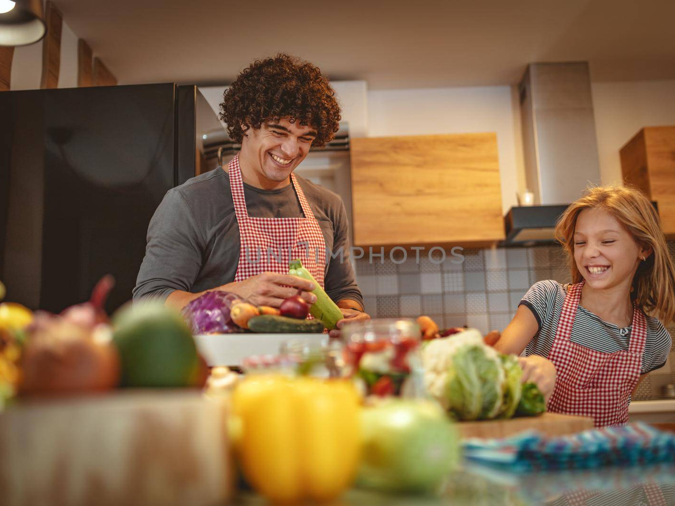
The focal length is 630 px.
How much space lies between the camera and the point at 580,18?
285 centimetres

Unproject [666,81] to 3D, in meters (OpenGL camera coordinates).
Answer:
(1.90, 0.99, -3.57)

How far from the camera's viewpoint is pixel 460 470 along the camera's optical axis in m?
0.57

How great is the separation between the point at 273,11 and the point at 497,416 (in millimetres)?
2352

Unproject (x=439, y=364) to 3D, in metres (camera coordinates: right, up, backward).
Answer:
(0.13, -0.14, -0.77)

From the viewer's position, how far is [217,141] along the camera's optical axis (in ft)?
7.34

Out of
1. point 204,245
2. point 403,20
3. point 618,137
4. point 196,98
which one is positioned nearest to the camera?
point 204,245

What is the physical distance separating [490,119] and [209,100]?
1.56 meters

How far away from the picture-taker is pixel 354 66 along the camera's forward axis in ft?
10.7

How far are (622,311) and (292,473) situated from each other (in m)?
1.48

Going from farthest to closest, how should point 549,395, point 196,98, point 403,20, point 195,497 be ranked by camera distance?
point 403,20 → point 196,98 → point 549,395 → point 195,497

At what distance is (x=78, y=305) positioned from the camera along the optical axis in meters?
2.14

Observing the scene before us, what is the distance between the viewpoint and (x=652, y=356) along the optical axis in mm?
1568

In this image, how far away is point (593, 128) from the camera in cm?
328

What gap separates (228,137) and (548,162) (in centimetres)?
185

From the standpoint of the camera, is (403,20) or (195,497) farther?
(403,20)

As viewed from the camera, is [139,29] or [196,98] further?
[139,29]

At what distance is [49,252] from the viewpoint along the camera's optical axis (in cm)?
214

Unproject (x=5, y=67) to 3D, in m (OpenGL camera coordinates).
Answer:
(-1.25, 0.70, -2.40)

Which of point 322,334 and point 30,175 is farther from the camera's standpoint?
point 30,175

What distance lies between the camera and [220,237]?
1538mm

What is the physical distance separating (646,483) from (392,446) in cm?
25

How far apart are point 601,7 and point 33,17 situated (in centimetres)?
241
